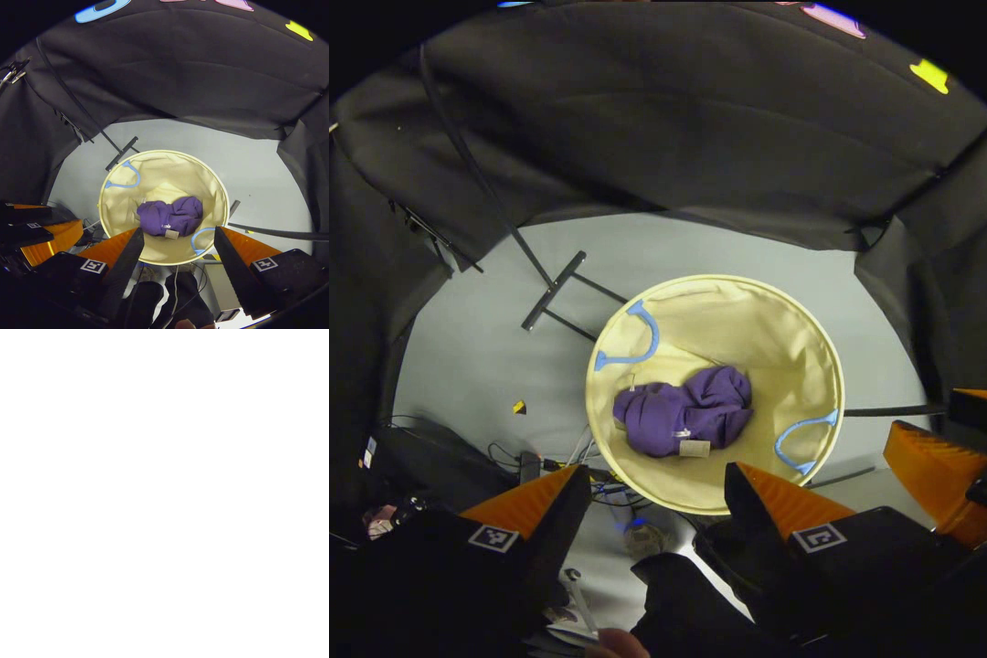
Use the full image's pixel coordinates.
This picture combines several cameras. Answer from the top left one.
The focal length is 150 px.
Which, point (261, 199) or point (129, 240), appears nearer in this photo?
point (129, 240)

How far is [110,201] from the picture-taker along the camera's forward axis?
46.1 centimetres

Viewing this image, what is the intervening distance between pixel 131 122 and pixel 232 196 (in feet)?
3.13

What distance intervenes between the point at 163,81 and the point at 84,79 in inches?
16.91

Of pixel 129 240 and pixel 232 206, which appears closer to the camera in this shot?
pixel 129 240

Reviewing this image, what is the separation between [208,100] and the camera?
685 millimetres

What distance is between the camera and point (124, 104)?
830 millimetres

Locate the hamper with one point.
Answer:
(157, 169)

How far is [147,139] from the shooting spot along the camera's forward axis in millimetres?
1045

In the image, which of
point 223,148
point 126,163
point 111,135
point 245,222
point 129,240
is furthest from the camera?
point 111,135

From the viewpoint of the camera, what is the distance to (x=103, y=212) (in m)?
0.40

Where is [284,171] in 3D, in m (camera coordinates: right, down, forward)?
(0.776, 0.047, 0.716)

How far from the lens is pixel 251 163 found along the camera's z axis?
2.602 feet

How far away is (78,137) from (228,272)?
1.49 metres

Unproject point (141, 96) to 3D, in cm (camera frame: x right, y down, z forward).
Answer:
(-13.5, -42.6, 73.3)

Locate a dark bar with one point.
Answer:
[294, 234]

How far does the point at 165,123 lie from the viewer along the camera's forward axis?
3.437 feet

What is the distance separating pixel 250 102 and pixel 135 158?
0.67m

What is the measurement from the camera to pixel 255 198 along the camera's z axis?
70.0cm
